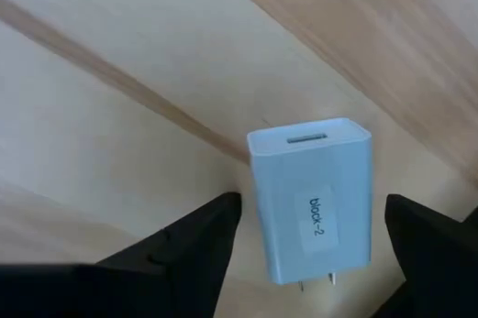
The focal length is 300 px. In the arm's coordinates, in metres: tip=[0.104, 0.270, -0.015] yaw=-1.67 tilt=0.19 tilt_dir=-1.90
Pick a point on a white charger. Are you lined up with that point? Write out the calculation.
White charger: pixel (313, 201)
Spot straight below the gripper: (313, 205)
Gap right in the image ~ -0.006 m
Gap up in the image ~ 0.016 m
Image right, in the arm's axes = (cos(yaw), sin(yaw)) = (cos(-1.67), sin(-1.67)) = (-0.099, -0.995)
Image up, in the arm's axes = (-sin(yaw), cos(yaw)) = (0.995, -0.099)
Move = gap right * image right + gap up * image up = -0.006 * (-0.099, -0.995) + 0.016 * (0.995, -0.099) = (0.017, 0.004) m
New position = tip + move = (0.104, 0.270) + (0.017, 0.004) = (0.121, 0.274) m
Length of the move = sqrt(0.017**2 + 0.004**2) = 0.017 m
Lined up (within 0.02 m)? 0.017 < 0.02, so yes
